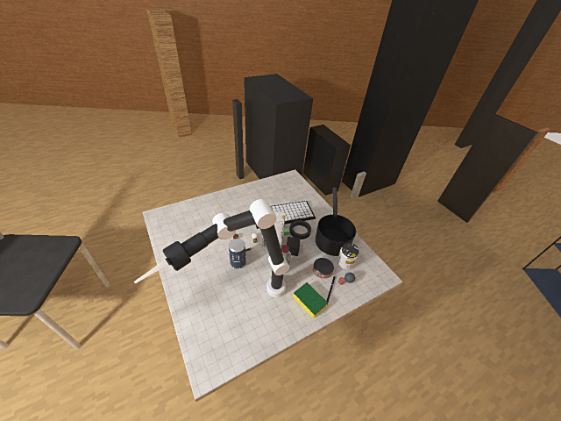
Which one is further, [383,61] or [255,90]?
[255,90]

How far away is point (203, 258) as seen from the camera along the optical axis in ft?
3.813

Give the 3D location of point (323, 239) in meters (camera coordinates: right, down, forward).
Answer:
(0.184, 0.123, 1.182)

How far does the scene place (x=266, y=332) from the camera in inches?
37.63

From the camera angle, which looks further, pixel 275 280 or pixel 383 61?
pixel 383 61

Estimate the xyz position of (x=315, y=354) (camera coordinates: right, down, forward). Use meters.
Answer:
(0.197, 0.822, 1.562)

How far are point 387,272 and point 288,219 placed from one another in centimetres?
50.1

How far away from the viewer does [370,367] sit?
1535 millimetres

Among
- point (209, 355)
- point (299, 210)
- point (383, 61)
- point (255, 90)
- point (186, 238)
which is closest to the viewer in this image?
point (209, 355)

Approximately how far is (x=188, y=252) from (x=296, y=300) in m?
0.482

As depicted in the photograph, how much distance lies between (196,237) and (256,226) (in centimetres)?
53.0

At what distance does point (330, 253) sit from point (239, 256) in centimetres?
40.6

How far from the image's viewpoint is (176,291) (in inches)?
41.13

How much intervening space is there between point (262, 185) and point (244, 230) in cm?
34.8

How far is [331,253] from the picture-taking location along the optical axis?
121.0 cm

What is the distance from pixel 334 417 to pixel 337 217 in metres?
0.997

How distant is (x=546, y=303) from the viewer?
6.242ft

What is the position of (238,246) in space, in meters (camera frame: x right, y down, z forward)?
(-0.162, 0.139, 1.068)

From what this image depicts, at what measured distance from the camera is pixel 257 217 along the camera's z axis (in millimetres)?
722

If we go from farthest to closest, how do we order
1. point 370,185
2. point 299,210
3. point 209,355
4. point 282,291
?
point 370,185
point 299,210
point 282,291
point 209,355

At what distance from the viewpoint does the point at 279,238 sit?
117.3cm

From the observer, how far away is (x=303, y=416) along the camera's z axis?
135.3 cm
